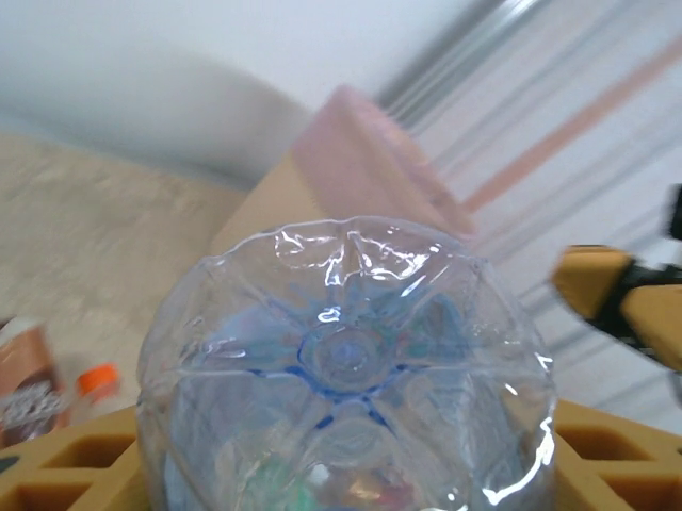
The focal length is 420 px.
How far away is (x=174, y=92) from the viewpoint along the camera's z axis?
660mm

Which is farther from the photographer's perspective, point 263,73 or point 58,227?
point 263,73

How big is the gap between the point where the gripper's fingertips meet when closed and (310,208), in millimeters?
421

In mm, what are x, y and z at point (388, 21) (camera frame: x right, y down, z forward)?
(94, -418, 746)

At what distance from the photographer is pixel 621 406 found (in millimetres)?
666

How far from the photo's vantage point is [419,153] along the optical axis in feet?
2.209

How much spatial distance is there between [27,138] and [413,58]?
69.9 cm

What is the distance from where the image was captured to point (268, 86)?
743 millimetres

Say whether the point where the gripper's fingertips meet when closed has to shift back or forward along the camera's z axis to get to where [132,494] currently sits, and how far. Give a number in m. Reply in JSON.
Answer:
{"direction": "back", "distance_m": 0.033}

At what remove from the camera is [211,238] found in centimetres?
64.1

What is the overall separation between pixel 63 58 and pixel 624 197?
863 mm

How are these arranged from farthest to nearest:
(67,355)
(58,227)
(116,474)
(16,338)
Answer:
(58,227) > (67,355) > (16,338) > (116,474)

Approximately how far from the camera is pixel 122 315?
44.2 centimetres

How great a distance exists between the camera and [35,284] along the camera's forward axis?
1.287ft

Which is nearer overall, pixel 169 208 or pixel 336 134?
pixel 336 134

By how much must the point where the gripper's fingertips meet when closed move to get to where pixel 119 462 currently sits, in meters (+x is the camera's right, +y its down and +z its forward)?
(-0.034, -0.002, -0.031)

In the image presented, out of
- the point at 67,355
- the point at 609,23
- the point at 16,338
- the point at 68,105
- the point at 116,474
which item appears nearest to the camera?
the point at 116,474

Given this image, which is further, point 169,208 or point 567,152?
point 567,152

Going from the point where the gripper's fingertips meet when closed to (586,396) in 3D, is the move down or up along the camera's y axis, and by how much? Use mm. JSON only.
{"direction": "down", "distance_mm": 208}

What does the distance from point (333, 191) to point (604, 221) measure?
503 mm

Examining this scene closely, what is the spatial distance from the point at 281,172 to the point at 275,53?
0.917 feet

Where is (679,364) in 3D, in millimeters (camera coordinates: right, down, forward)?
(198, 65, 237)

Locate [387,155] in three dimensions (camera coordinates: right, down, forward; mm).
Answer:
(54, -104, 446)

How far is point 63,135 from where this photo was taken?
22.17 inches

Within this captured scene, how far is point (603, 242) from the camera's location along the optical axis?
2.276 feet

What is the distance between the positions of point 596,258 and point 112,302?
45.7 cm

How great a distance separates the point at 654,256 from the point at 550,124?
0.923 ft
